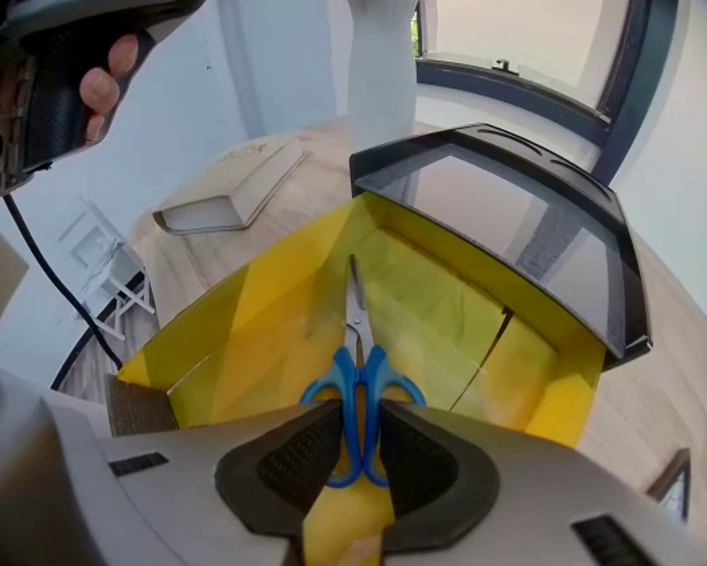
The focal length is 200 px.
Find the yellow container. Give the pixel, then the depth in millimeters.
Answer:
(493, 320), 126 millimeters

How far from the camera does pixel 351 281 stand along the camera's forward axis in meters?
0.148

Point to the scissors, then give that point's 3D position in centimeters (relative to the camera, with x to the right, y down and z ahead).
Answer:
(359, 358), at (0.4, 5.0, 12.8)

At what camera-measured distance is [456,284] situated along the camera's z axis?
0.479 ft

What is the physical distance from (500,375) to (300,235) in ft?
0.529

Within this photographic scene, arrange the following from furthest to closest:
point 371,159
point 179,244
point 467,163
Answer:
1. point 179,244
2. point 467,163
3. point 371,159

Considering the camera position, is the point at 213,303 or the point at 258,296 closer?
the point at 213,303

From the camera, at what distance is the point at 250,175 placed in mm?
213

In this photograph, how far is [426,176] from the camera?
14.4cm

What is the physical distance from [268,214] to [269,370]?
0.618 feet

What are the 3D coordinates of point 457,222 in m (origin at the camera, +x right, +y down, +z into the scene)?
(0.061, -0.037, 0.110)

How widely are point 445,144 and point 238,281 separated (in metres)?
0.232

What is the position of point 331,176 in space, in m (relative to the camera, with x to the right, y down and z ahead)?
(-0.033, -0.157, 0.283)

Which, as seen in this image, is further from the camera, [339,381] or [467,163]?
[467,163]

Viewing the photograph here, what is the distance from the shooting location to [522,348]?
0.364 feet

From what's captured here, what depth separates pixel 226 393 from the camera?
11.5 centimetres

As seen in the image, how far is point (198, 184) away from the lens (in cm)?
22.2

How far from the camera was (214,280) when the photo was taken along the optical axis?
0.180m

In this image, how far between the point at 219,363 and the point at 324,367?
0.263 feet
